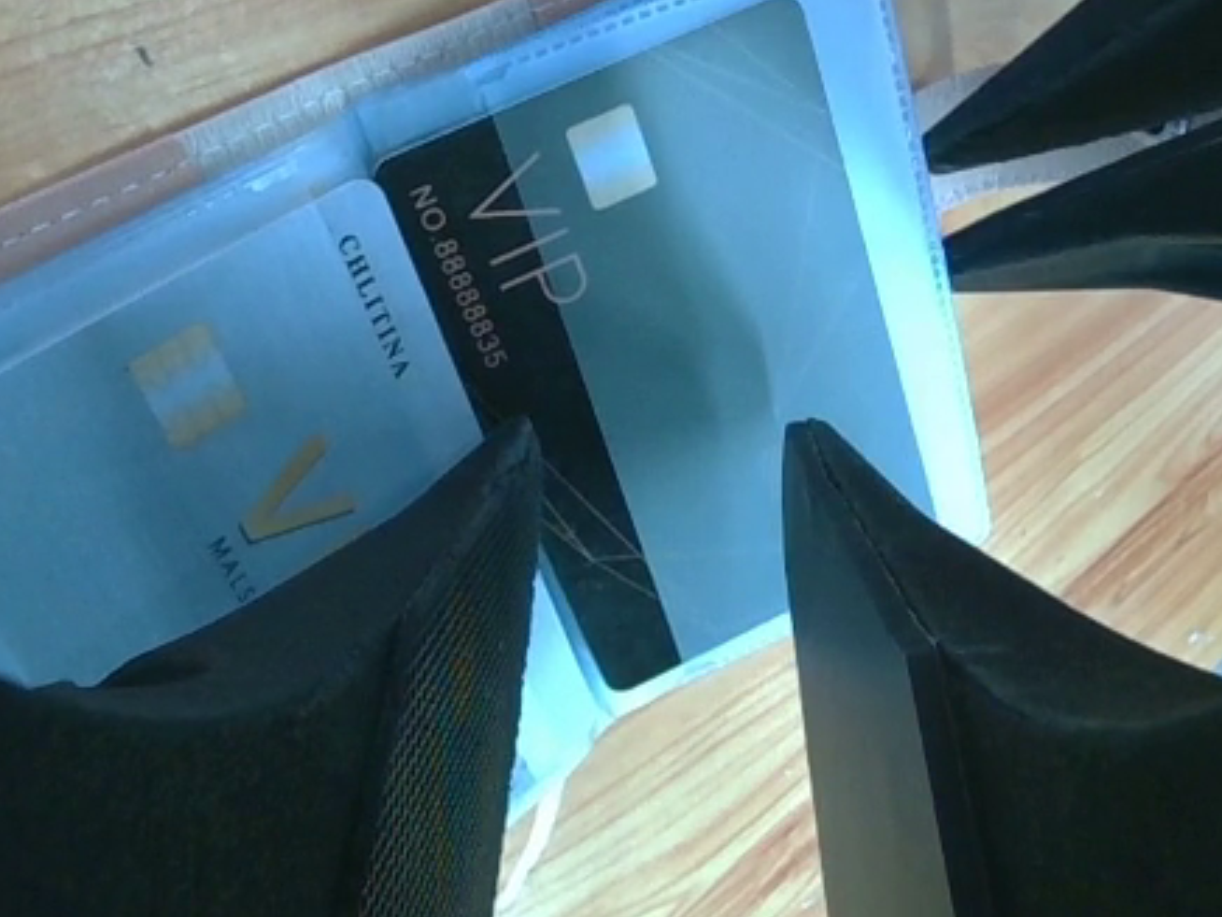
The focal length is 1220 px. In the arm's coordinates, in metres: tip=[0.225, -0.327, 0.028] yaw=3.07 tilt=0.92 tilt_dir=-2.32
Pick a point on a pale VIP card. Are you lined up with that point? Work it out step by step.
Pale VIP card: pixel (180, 452)
Spot straight below the gripper: (616, 424)
Error right in the image ≈ -0.054 m
Error up in the image ≈ 0.005 m (as if seen from straight overhead; perspective puts the point's pixel below the landing spot)
Image right, in the arm's axes = (cos(yaw), sin(yaw)) = (cos(3.07), sin(3.07)) = (-0.997, 0.072)
Image up, in the arm's axes = (-sin(yaw), cos(yaw)) = (-0.072, -0.997)
Move = error right * image right + error up * image up = -0.054 * (-0.997, 0.072) + 0.005 * (-0.072, -0.997) = (0.053, -0.009) m
Target = tip + move = (0.225, -0.327) + (0.053, -0.009) = (0.278, -0.336) m
Length of the move = sqrt(0.053^2 + (-0.009)^2) = 0.054 m
Lined up (within 0.02 m)? 0.054 >= 0.02, so no
